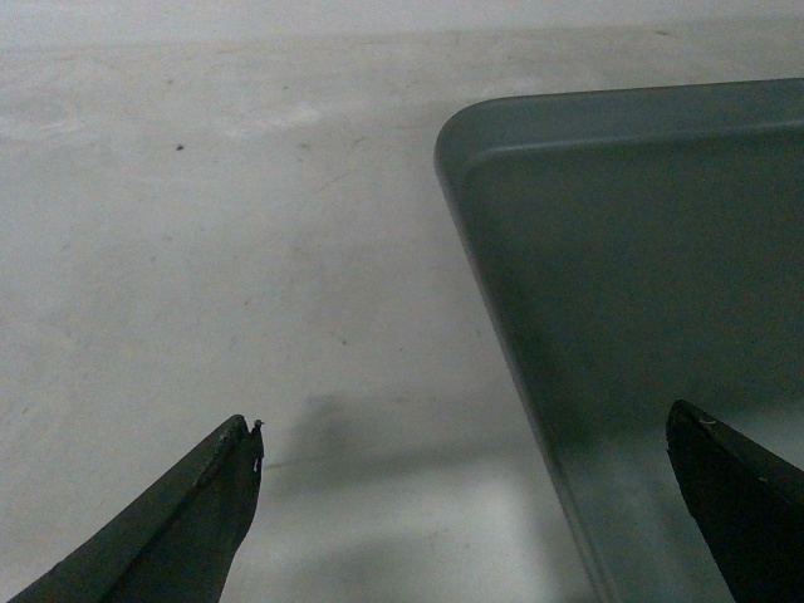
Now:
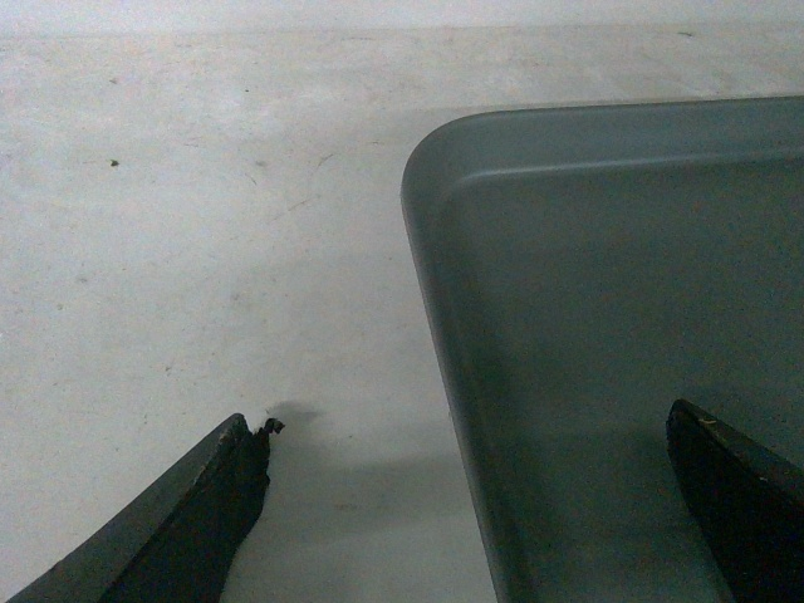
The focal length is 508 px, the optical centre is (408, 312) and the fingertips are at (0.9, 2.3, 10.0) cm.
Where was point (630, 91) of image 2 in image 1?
[616, 82]
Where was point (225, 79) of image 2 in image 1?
[266, 79]
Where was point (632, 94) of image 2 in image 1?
[617, 85]
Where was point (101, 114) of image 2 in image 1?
[163, 109]
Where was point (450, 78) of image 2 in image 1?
[458, 74]
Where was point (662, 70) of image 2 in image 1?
[643, 65]
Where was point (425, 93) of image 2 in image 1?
[438, 87]
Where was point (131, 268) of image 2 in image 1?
[199, 235]
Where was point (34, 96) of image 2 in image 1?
[106, 95]
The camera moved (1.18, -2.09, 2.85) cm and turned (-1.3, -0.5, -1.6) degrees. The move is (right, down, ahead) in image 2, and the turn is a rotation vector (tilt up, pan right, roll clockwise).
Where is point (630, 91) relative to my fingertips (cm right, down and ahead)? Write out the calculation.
Match in image 1: (616, 82)
Lens distortion: small
With the camera's turn undone = (616, 82) rotated by (1.3, 0.5, 1.6) degrees = (630, 73)
Parallax in y = 73 − 91 = -18 px
Pixels from centre = 73 − 312 = -239 px
Depth = (focal length × move down − pixels from centre × move ahead) ÷ parallax = (508 × (-2.09) − (-239) × 2.85) ÷ (-18) = (-1061.72 − (-681.15)) ÷ (-18) = -380.57 ÷ (-18) = 21.1 cm
Right of the camera = (x − centre x) × depth ÷ focal length = (630 − 408) × 21.1 ÷ 508 = 9.2 cm
Down from the camera = (y − centre y) × depth ÷ focal length = (91 − 312) × 21.1 ÷ 508 = -9.2 cm
From the fingertips = (right, down, depth) − fingertips = (9.2, -9.2, 21.1) − (0.9, 2.3, 10.0) = (8.3, -11.5, 11.1) cm
Would the fingertips close on that exact spot? no
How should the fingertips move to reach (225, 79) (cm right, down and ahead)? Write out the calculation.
Match in image 1: (266, 79)
Lens distortion: small
With the camera's turn undone = (266, 79) rotated by (1.3, 0.5, 1.6) degrees = (276, 62)
Parallax in x = 276 − 225 = 51 px
Pixels from centre = 276 − 408 = -132 px
Depth = (focal length × move right − pixels from centre × move ahead) ÷ parallax = (508 × 1.18 − (-132) × 2.85) ÷ 51 = (599.44 − (-376.2)) ÷ 51 = 975.64 ÷ 51 = 19.1 cm
Right of the camera = (x − centre x) × depth ÷ focal length = (225 − 408) × 19.1 ÷ 508 = -6.9 cm
Down from the camera = (y − centre y) × depth ÷ focal length = (79 − 312) × 19.1 ÷ 508 = -8.8 cm
From the fingertips = (right, down, depth) − fingertips = (-6.9, -8.8, 19.1) − (0.9, 2.3, 10.0) = (-7.8, -11.1, 9.1) cm
Would the fingertips close on that exact spot? no
